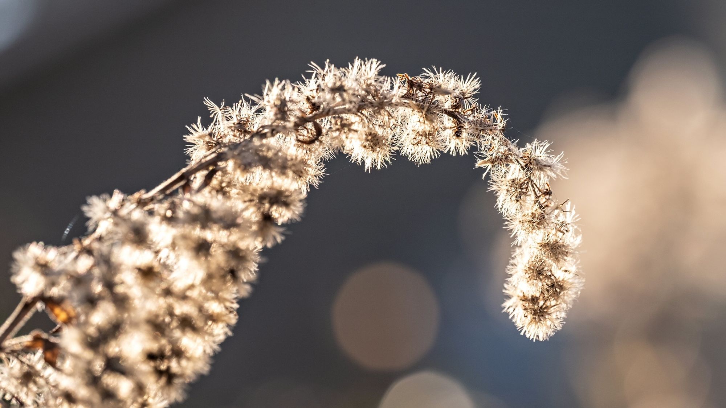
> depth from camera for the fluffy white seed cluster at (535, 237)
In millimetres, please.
97 millimetres.
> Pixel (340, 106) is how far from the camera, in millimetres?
87 millimetres.
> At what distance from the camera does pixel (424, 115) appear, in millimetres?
92 millimetres.
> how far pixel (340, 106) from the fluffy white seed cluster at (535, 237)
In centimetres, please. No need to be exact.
4 centimetres.
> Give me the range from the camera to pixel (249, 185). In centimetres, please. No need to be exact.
8 centimetres.
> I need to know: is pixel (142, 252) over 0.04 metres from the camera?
Yes.
